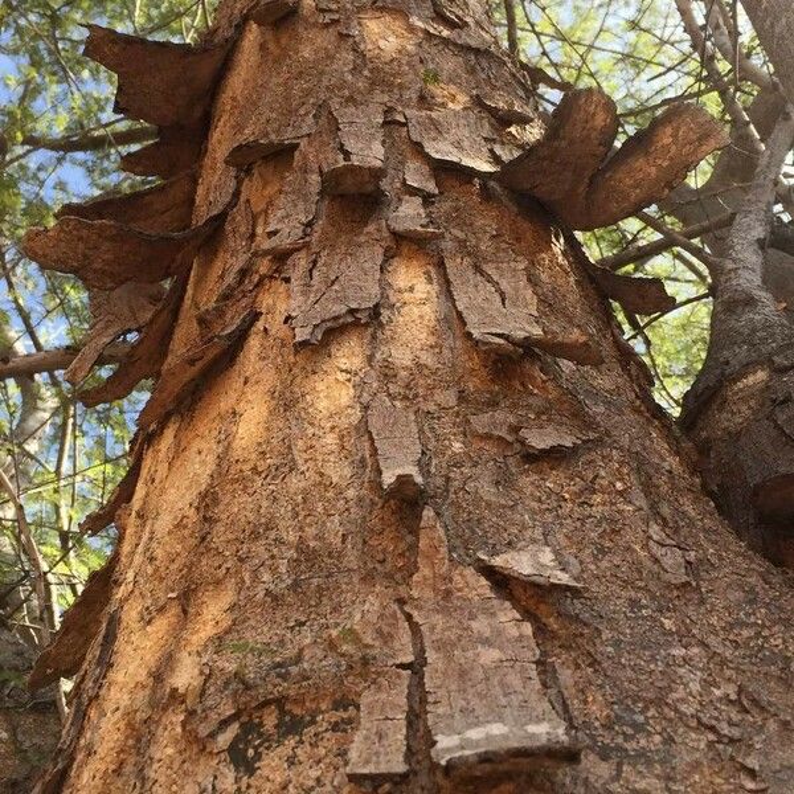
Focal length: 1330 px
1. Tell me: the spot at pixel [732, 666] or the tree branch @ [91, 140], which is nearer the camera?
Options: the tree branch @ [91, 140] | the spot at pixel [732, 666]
the spot at pixel [732, 666]
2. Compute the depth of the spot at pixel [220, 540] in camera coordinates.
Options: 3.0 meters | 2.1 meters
2.1 meters
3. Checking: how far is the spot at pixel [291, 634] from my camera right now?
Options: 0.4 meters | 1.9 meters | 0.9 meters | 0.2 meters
1.9 meters
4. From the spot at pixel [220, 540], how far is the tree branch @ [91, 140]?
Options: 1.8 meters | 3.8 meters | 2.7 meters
2.7 meters
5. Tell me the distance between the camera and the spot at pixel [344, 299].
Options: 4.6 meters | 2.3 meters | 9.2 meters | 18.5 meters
2.3 meters
